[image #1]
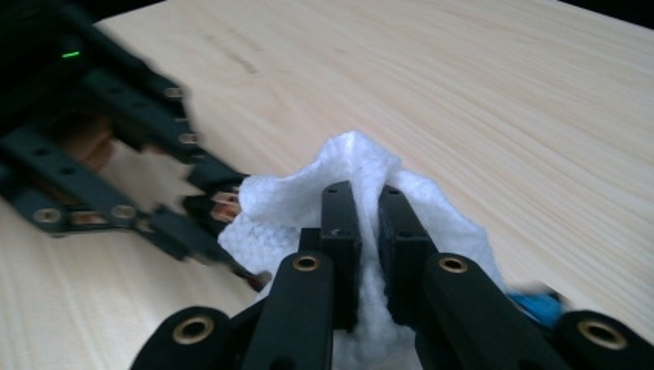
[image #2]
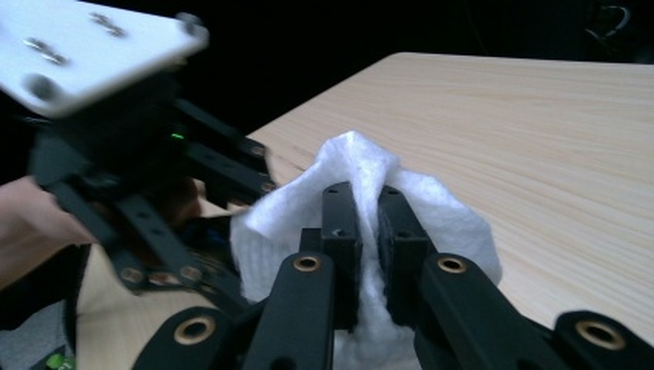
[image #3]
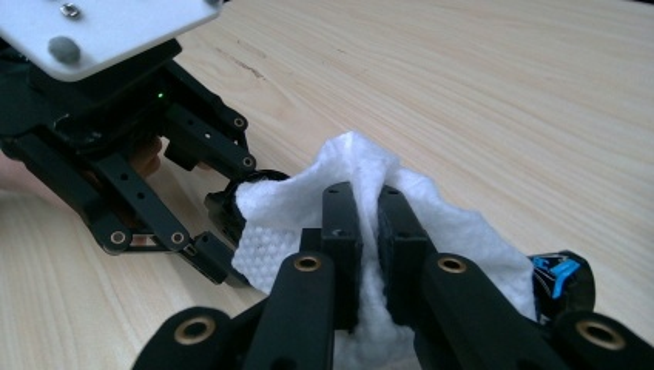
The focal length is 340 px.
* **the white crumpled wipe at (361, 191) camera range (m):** 0.10
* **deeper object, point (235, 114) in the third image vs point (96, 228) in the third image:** point (235, 114) in the third image
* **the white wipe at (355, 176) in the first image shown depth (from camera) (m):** 0.11
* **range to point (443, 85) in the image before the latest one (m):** 0.46
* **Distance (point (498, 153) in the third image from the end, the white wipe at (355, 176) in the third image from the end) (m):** 0.16
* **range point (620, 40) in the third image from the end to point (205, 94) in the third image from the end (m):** 0.39
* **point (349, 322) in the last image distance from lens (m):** 0.08
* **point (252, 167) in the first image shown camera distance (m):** 0.22
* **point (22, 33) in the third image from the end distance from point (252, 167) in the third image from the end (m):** 0.13
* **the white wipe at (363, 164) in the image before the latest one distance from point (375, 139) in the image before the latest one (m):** 0.30
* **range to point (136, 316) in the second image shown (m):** 0.28
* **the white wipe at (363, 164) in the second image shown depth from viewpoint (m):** 0.11
